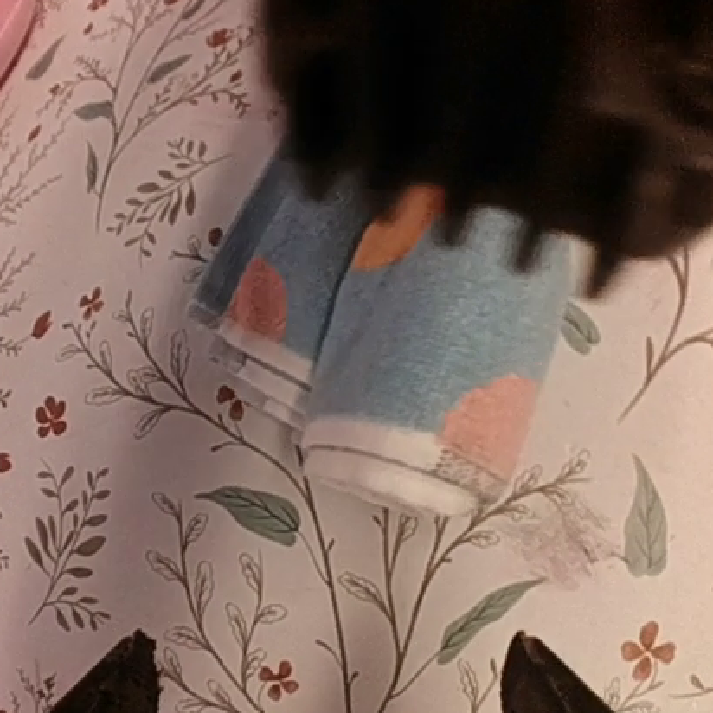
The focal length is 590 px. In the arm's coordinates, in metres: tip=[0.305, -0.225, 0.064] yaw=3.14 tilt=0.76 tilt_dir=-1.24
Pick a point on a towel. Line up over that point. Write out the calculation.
Towel: pixel (397, 348)
Where the gripper would land: (399, 617)
Gap right in the picture ~ 0.011 m
Gap up in the picture ~ 0.060 m
Picture right, in the arm's axes = (cos(yaw), sin(yaw)) = (cos(3.14), sin(3.14)) = (-1.000, 0.002)
Picture up, in the arm's axes = (-sin(yaw), cos(yaw)) = (-0.002, -1.000)
Move = gap right * picture right + gap up * picture up = 0.011 * (-1.000, 0.002) + 0.060 * (-0.002, -1.000) = (-0.011, -0.060) m
New position = tip + move = (0.305, -0.225) + (-0.011, -0.060) = (0.294, -0.285) m
Length of the move = sqrt((-0.011)**2 + (-0.060)**2) = 0.061 m
Already lined up (within 0.02 m)? 0.061 >= 0.02, so no
